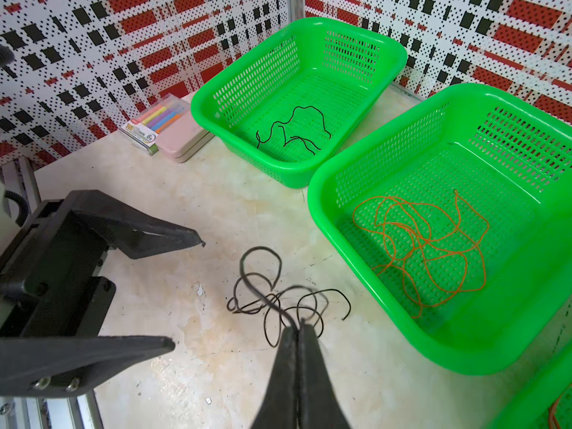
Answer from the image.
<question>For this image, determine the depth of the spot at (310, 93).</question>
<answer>0.545 meters.</answer>
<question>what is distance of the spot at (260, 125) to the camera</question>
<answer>0.508 meters.</answer>
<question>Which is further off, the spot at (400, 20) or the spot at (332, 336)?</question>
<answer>The spot at (400, 20).</answer>
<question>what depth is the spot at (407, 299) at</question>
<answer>0.322 meters.</answer>
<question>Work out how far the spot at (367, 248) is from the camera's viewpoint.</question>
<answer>0.362 meters.</answer>
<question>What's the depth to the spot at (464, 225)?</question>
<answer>0.364 meters.</answer>
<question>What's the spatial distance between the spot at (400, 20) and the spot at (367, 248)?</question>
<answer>0.480 meters.</answer>
